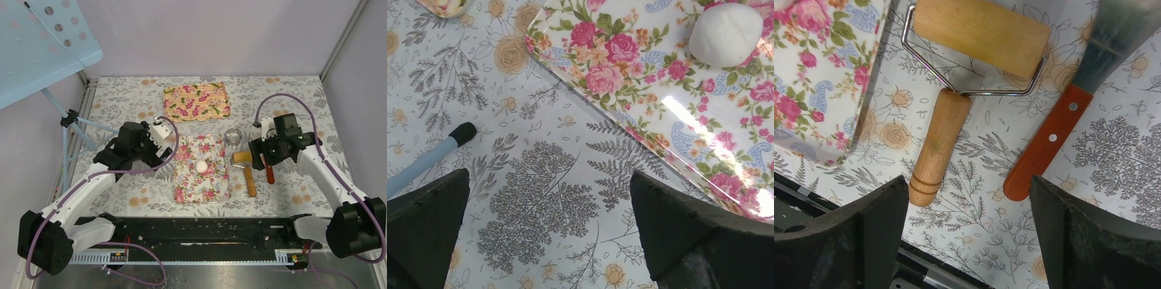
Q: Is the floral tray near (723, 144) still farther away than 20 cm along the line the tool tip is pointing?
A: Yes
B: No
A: B
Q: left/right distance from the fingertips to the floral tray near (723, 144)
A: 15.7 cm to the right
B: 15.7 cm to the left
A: A
